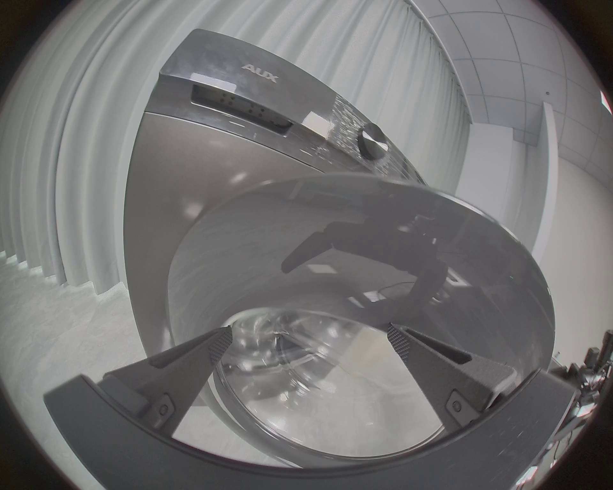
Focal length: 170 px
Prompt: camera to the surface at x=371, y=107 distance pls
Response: 29.7 inches

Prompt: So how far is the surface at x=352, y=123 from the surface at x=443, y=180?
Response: 78.5 inches

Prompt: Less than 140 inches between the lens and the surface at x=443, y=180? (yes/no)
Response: yes

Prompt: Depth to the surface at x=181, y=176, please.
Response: 5.9 inches

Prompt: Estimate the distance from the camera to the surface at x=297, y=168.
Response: 8.1 inches

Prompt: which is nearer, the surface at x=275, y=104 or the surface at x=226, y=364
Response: the surface at x=275, y=104

